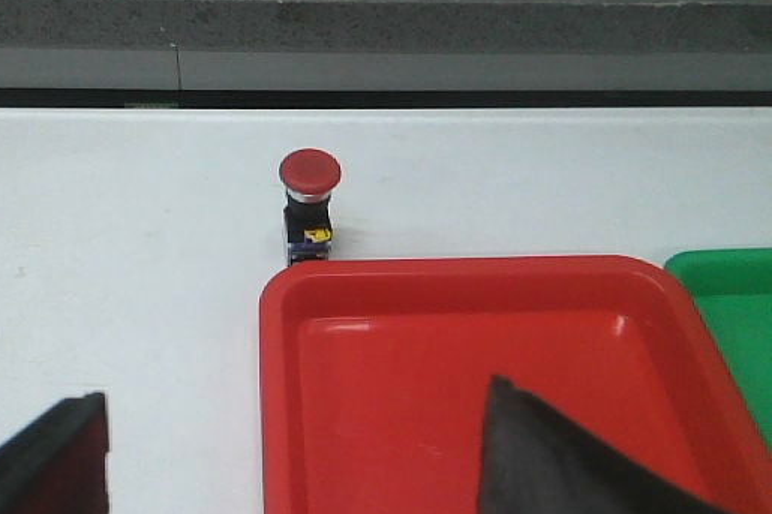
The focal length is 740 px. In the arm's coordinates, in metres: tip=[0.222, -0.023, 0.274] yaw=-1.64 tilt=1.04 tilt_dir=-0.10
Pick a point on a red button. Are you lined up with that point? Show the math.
Red button: at (311, 171)
Spot straight below the gripper: below the picture
Offset right in the picture ≈ 0.028 m
Offset up in the picture ≈ 0.290 m
Picture right, in the arm's axes = (cos(yaw), sin(yaw)) = (cos(-1.64), sin(-1.64)) = (-0.069, -0.998)
Picture up, in the arm's axes = (-sin(yaw), cos(yaw)) = (0.998, -0.069)
Move = offset right * picture right + offset up * picture up = 0.028 * (-0.069, -0.998) + 0.290 * (0.998, -0.069) = (0.287, -0.048) m
New position = tip + move = (0.222, -0.023) + (0.287, -0.048) = (0.509, -0.071) m
Length of the move = sqrt(0.287^2 + (-0.048)^2) = 0.291 m
Lined up (within 0.02 m)? 0.291 >= 0.02, so no
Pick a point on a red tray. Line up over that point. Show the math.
Red tray: at (380, 354)
Spot straight below the gripper: below the picture
Offset right in the picture ≈ 0.079 m
Offset up in the picture ≈ 0.203 m
Picture right, in the arm's axes = (cos(yaw), sin(yaw)) = (cos(-1.64), sin(-1.64)) = (-0.069, -0.998)
Picture up, in the arm's axes = (-sin(yaw), cos(yaw)) = (0.998, -0.069)
Move = offset right * picture right + offset up * picture up = 0.079 * (-0.069, -0.998) + 0.203 * (0.998, -0.069) = (0.197, -0.093) m
New position = tip + move = (0.222, -0.023) + (0.197, -0.093) = (0.419, -0.116) m
Length of the move = sqrt(0.197^2 + (-0.093)^2) = 0.218 m
Already lined up (within 0.02 m)? 0.218 >= 0.02, so no
